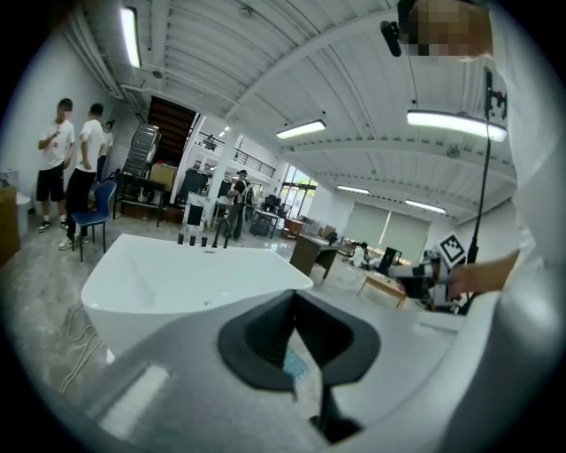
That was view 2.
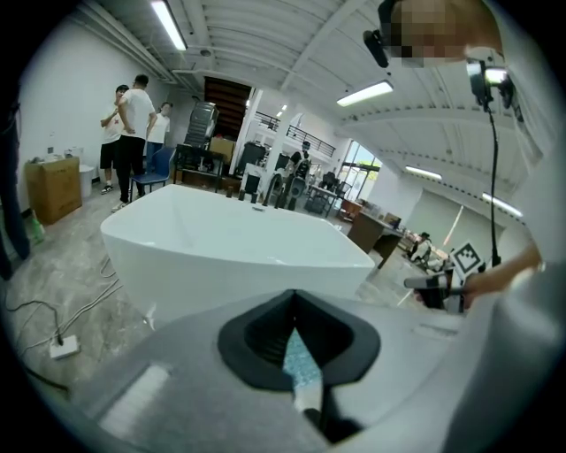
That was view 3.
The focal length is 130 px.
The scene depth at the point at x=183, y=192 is 0.8 m.
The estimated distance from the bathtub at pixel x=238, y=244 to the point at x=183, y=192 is 0.6 m.
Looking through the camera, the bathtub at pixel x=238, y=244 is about 1.1 m away.
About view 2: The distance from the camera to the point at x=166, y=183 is 2.2 m.
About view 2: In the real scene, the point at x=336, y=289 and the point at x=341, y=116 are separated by 3.1 m, point to point.
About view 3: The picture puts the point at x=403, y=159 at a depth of 3.1 m.
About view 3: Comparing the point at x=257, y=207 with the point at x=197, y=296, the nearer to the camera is the point at x=197, y=296.
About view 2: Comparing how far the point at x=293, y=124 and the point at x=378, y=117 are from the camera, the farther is the point at x=293, y=124.
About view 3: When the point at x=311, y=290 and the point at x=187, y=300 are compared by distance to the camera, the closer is the point at x=187, y=300.
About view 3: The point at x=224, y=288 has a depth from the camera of 0.5 m.
